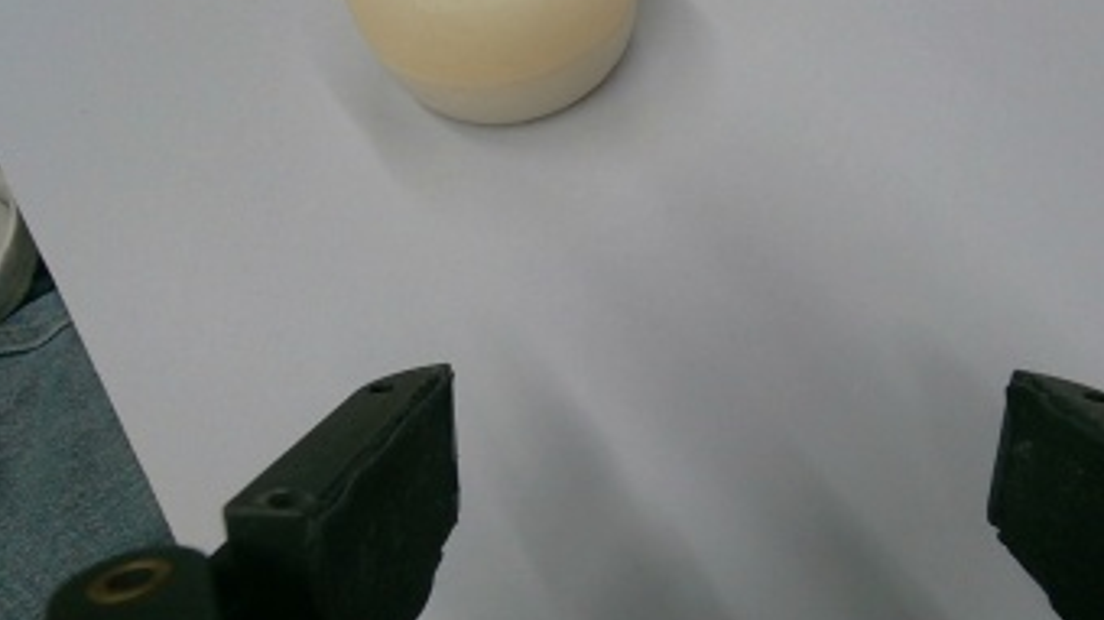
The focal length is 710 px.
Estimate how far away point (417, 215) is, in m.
0.157
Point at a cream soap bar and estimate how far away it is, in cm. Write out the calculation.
Position in the image: (491, 27)
Endpoints: (368, 43), (628, 43)
Size in the image = 628 - 368 = 260 px
Actual size ~ 5.6 cm
Depth = focal length * actual size / size in the image = 710 * 5.6 / 260 = 15.3 cm
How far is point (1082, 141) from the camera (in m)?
0.156
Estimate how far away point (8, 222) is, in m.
0.259
